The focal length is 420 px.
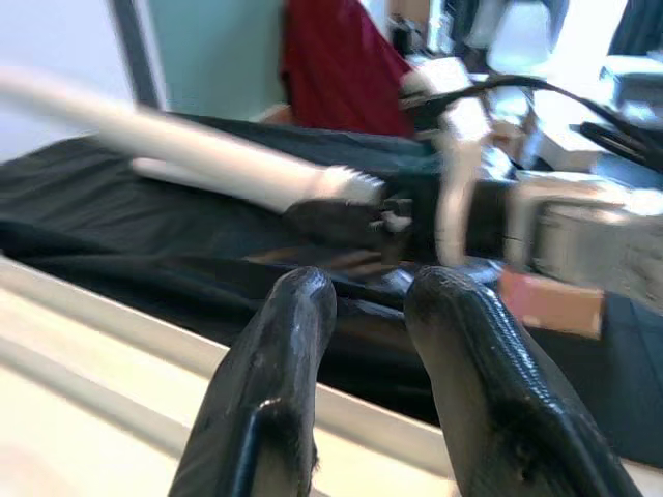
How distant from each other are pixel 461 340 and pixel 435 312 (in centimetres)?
1.3

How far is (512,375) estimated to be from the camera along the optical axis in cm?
6.1

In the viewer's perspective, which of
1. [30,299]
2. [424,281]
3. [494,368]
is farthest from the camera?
[30,299]

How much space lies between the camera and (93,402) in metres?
0.233

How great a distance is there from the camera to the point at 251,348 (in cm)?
6.8

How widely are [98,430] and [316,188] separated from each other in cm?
18.6

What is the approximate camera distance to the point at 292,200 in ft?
0.951

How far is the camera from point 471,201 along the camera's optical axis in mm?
237

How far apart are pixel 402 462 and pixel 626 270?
14.6 centimetres

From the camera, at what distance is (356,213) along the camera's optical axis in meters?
0.271

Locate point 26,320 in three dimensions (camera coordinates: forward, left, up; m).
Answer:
(0.281, 0.207, -0.047)

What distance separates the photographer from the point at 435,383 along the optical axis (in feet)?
0.274

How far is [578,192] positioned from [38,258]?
384 millimetres

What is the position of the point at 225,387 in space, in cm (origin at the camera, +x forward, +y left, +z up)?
(6.4, 1.7, -2.1)

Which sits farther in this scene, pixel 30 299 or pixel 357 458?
pixel 30 299

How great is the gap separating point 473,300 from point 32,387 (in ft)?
0.880

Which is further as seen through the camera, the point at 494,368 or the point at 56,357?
the point at 56,357

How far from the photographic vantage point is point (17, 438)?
0.726 ft

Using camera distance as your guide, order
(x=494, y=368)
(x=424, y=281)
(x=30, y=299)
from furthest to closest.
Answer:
(x=30, y=299) → (x=424, y=281) → (x=494, y=368)

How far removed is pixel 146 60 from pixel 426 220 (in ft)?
2.694

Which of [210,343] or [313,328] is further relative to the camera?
[210,343]

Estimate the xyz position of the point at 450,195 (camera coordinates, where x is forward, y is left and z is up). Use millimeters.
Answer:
(236, -64, 31)

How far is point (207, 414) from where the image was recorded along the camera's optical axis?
63 mm
